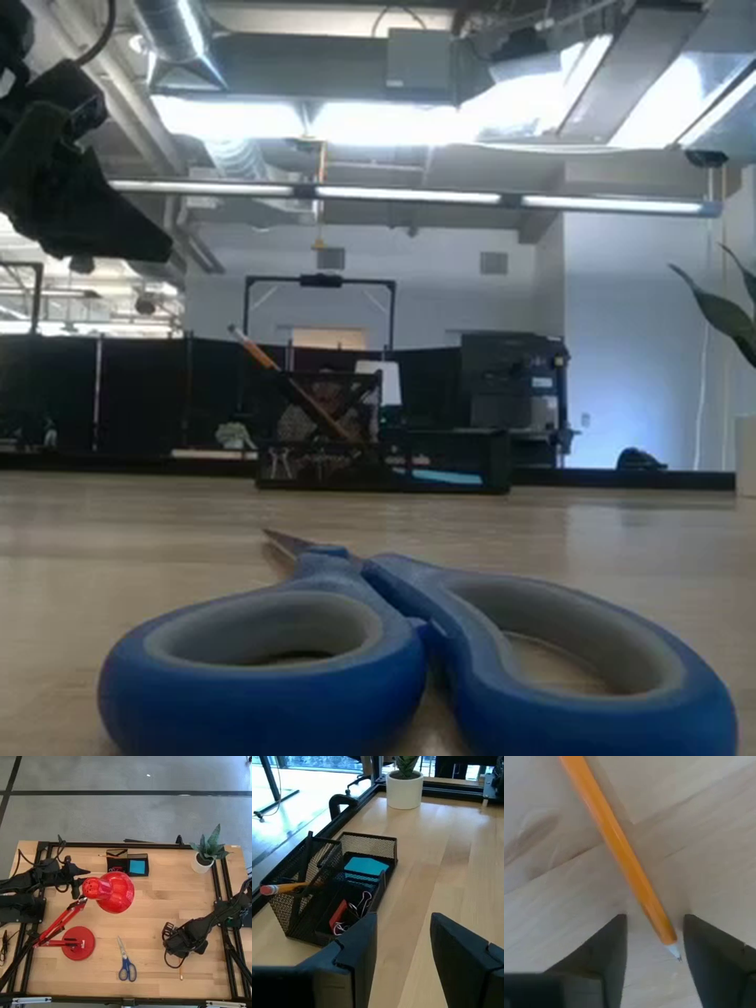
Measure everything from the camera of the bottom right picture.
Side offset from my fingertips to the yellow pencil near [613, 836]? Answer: 1.6cm left
